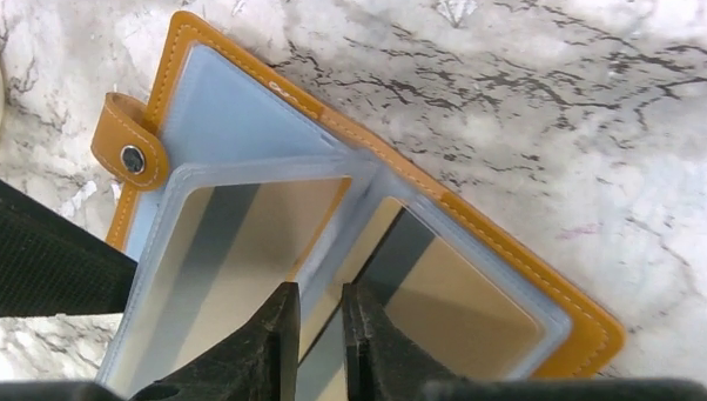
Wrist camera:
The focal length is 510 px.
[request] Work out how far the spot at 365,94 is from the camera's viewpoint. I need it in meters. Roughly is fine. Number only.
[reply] 0.15
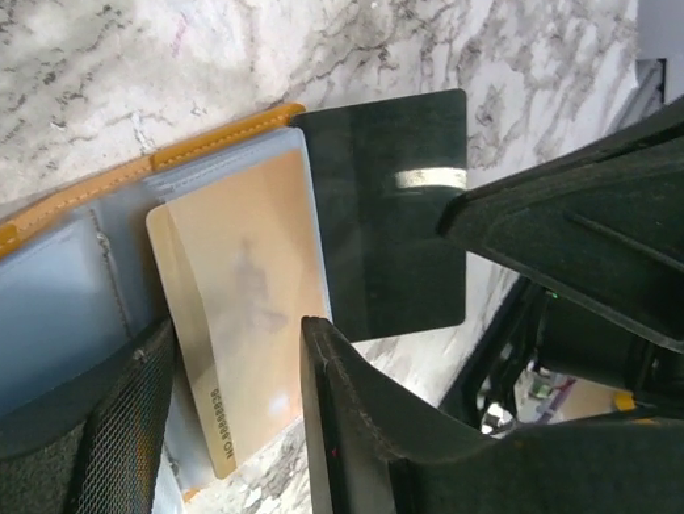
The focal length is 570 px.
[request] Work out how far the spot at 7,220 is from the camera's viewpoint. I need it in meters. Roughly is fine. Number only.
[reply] 0.11
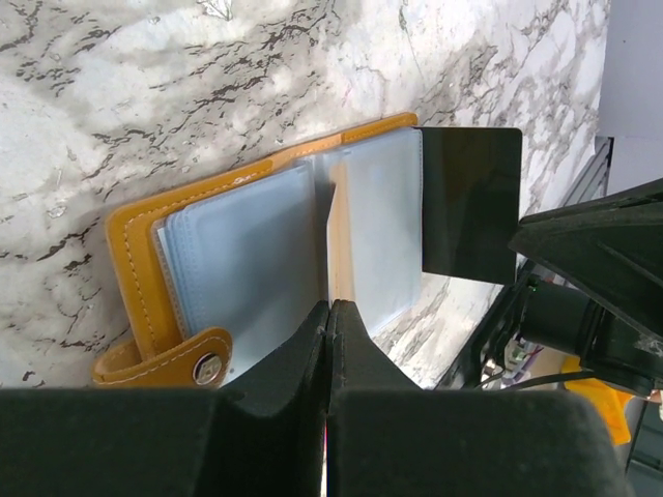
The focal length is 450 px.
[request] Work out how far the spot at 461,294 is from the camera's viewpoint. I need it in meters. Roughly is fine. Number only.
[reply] 0.33
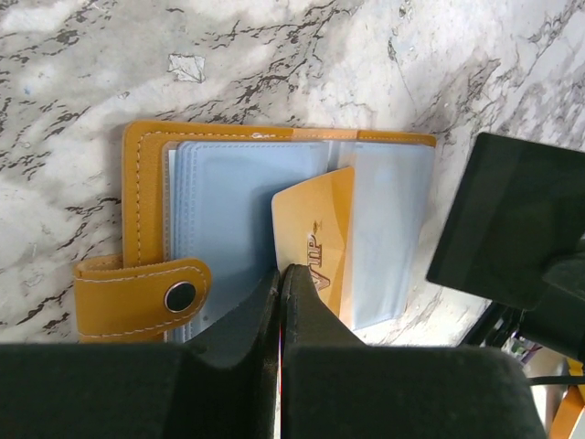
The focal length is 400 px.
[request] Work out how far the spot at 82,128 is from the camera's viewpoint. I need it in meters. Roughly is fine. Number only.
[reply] 0.11
